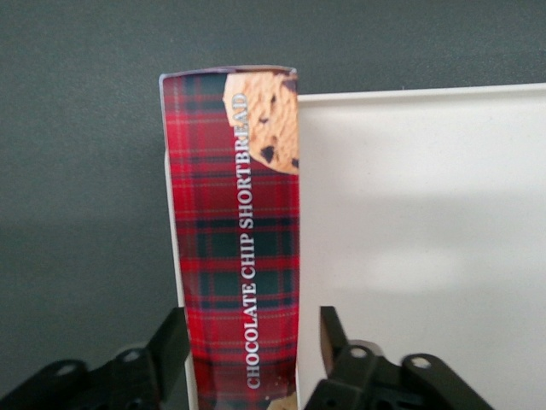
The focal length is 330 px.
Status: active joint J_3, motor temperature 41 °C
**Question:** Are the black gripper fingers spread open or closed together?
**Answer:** The gripper fingers are spread open.

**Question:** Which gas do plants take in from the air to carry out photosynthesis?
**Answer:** Plants take in carbon dioxide for photosynthesis.

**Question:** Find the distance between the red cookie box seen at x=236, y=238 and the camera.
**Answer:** Roughly 12.6 cm.

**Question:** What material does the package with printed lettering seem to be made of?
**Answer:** It seems to be made of thin printed cardboard.

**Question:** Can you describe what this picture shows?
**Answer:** A red tartan box of chocolate chip shortbread stands between two black gripper fingers, beside a white tray-like object on a dark grey surface.

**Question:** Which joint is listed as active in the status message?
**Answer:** The active joint is J_3.

